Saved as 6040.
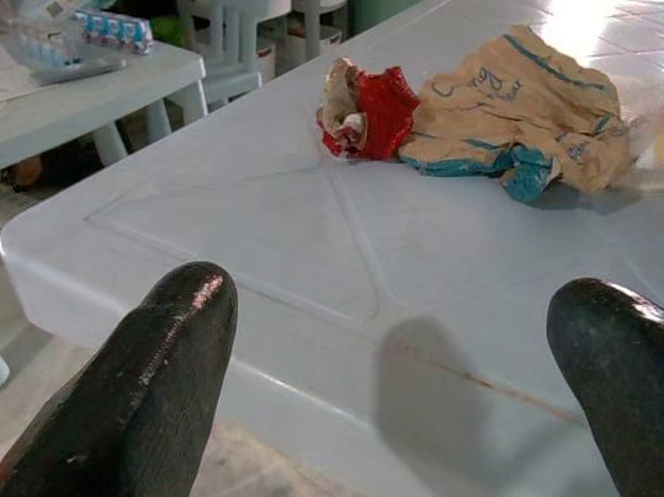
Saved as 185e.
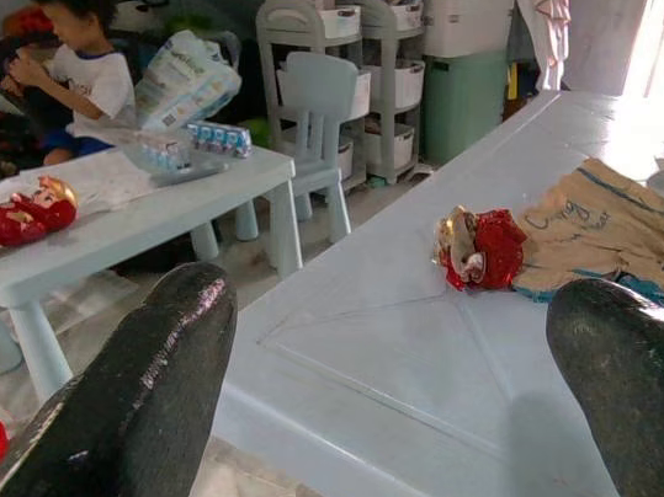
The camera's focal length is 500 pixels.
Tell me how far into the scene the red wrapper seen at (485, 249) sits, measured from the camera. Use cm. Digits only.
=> 28.3
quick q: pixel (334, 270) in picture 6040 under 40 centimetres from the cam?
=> yes
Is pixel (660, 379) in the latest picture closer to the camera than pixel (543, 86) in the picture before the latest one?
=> yes
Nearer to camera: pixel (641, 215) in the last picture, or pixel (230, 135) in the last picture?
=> pixel (641, 215) in the last picture
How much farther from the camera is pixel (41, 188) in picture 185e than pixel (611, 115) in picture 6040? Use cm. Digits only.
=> 75.6
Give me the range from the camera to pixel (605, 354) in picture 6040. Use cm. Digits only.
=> 8.3
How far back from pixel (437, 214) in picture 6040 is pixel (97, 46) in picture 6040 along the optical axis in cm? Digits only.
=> 96.2
